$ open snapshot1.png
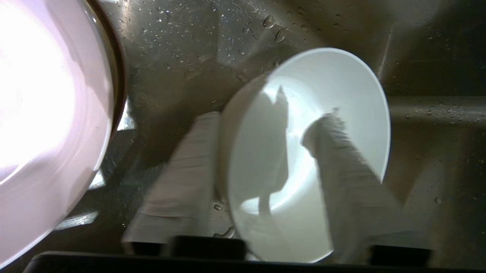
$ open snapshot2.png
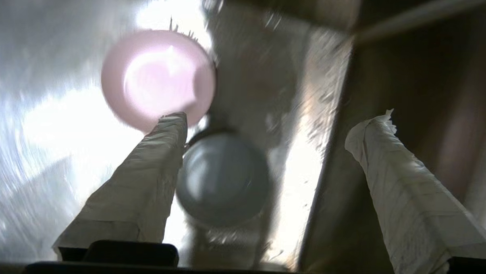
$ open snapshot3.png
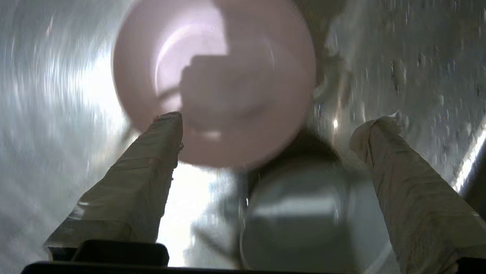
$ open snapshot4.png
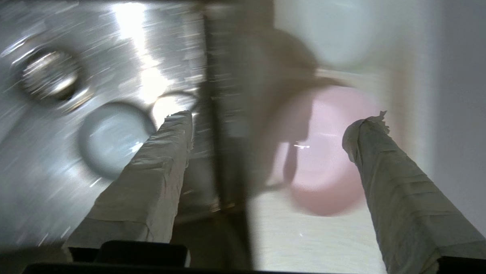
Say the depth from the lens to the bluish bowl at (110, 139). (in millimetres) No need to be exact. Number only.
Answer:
431
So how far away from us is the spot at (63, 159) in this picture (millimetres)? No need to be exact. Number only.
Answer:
425
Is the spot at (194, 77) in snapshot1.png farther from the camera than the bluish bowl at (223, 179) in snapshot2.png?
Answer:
nope
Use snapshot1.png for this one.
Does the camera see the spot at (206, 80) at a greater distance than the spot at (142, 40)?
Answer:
yep
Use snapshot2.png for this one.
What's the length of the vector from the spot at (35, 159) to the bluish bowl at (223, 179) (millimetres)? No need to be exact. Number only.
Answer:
229
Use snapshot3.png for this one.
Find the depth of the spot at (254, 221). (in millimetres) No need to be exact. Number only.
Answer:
234
